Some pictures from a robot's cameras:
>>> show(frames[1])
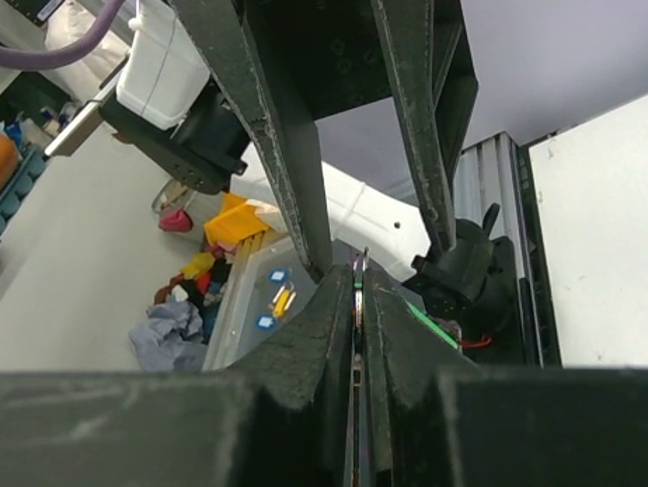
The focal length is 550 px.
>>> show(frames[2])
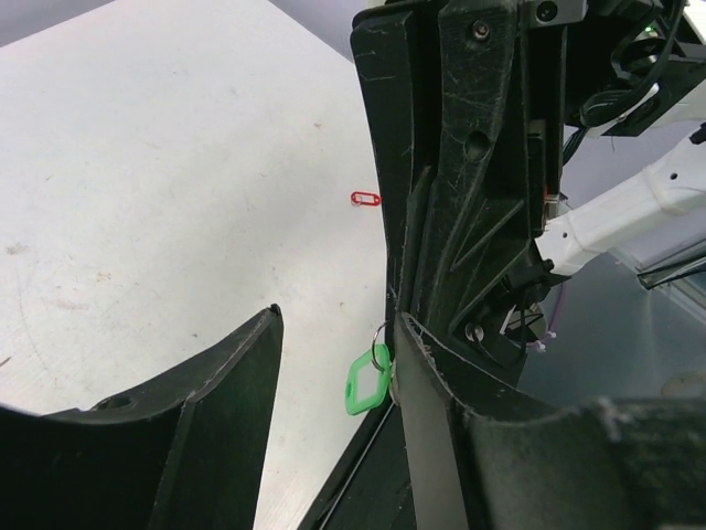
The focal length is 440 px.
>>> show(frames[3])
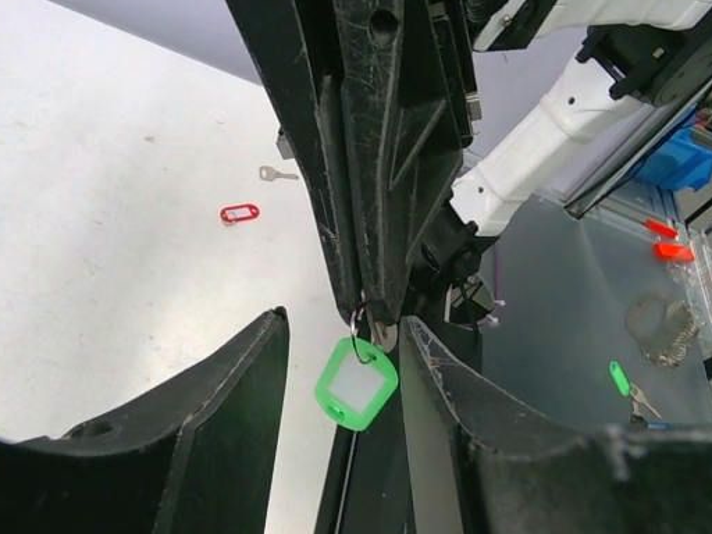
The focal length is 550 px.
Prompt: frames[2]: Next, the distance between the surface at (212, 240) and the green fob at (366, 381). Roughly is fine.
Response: around 45 centimeters

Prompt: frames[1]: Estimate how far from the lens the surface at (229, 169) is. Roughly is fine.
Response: around 49 centimeters

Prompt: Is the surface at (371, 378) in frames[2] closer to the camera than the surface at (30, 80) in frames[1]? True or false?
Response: true

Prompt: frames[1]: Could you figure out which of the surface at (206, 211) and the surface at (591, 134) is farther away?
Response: the surface at (206, 211)

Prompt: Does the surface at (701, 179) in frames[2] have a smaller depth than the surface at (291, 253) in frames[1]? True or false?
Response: true

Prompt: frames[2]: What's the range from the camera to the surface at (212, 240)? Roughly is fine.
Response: around 57 centimeters

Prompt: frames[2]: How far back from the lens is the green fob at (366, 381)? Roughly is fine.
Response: around 16 centimeters

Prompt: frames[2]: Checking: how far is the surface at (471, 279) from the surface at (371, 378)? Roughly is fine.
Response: around 6 centimeters

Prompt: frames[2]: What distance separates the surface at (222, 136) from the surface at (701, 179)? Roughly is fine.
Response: around 59 centimeters

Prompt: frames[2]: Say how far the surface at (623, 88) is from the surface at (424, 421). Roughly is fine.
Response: around 22 centimeters

